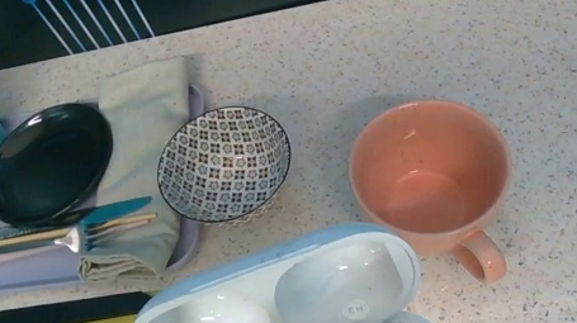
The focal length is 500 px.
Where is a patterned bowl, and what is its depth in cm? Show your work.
Location: (223, 166)
Opposite edges: (225, 108), (225, 222)
Size in the image = 222 - 108 = 114 px
Actual size ≈ 10.3 cm
Distance = focal length · actual size / size in the image = 500 · 10.3 / 114 = 45.2 cm
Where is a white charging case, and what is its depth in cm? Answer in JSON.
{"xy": [311, 286], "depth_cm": 10.0}
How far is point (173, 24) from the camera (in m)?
0.59
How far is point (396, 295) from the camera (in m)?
0.10
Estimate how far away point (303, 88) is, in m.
0.52
